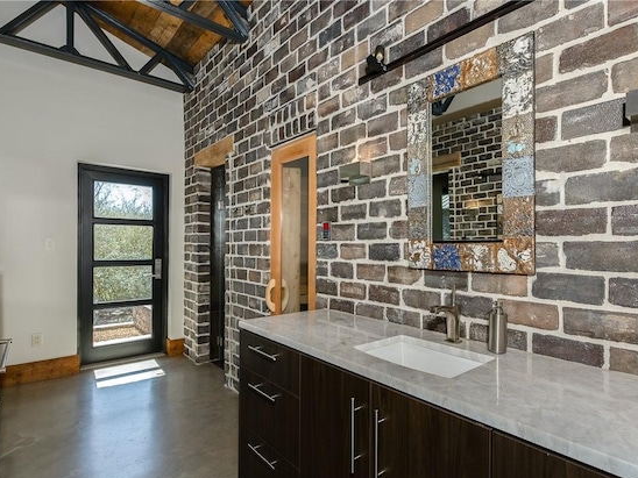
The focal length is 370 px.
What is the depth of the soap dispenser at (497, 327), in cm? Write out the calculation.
Edge pixels: (497, 300), (497, 354)
Real span ~ 20.7 cm
Span in pixels = 354 - 300 = 54 px
Depth = focal length * real span / span in pixels = 370 * 20.7 / 54 = 141.8 cm
